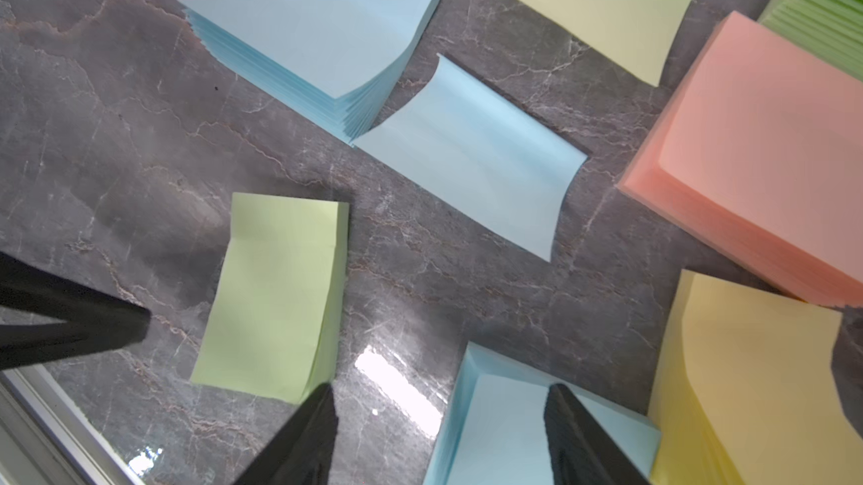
Question: Suppose the image is rotated so its left edge becomes the top edge. Would the blue page seen at (x=460, y=142) be below or above the green page seen at (x=267, y=350)?
Answer: below

Question: If the blue page seen at (x=460, y=142) started tipping sideways toward the green page seen at (x=267, y=350), which side of the blue page seen at (x=460, y=142), left or right as the camera sees it, would need a brace?
Answer: left

